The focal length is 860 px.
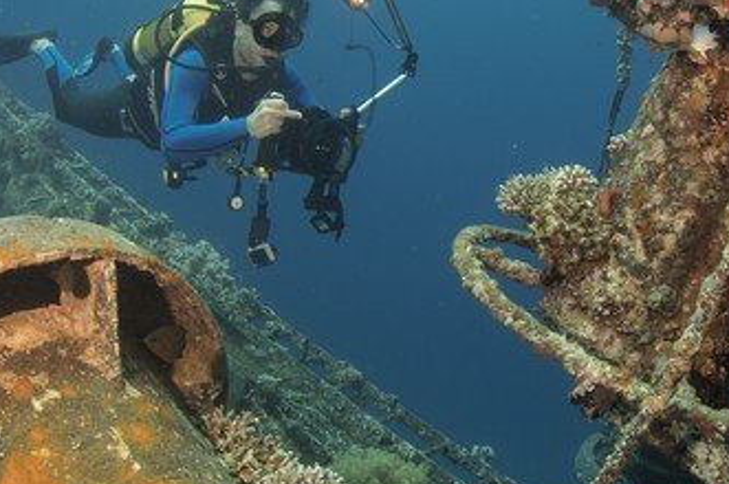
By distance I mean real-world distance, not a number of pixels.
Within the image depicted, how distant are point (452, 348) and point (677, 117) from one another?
67311 mm

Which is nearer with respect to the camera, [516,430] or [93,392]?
[93,392]

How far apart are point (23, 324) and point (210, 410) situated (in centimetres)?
111

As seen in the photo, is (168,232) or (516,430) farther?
(516,430)

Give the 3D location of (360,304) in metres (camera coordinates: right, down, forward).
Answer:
(-0.08, 5.01, 70.24)

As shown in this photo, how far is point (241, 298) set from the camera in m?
11.1

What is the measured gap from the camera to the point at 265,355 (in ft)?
34.1

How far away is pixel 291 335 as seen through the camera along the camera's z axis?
37.3 ft

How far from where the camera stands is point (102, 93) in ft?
39.8

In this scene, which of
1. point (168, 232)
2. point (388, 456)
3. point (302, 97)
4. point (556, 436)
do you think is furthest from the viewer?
point (556, 436)

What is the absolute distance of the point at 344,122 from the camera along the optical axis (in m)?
7.87

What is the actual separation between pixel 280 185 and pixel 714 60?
231ft

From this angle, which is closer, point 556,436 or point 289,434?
point 289,434

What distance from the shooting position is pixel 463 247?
151 inches

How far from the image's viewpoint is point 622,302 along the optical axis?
3454 millimetres

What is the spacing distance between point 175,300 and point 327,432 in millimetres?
4614

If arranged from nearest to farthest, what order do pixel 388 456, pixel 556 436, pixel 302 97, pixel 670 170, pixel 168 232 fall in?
1. pixel 670 170
2. pixel 388 456
3. pixel 302 97
4. pixel 168 232
5. pixel 556 436

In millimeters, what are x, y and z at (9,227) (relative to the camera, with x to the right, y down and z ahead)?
(-1652, -72, 4509)

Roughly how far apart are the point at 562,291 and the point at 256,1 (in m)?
5.83

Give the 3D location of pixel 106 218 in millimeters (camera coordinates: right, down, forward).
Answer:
(-3524, -334, 13020)

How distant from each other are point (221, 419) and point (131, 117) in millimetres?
6878

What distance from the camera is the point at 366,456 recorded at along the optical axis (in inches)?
312

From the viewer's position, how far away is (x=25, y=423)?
4315 mm
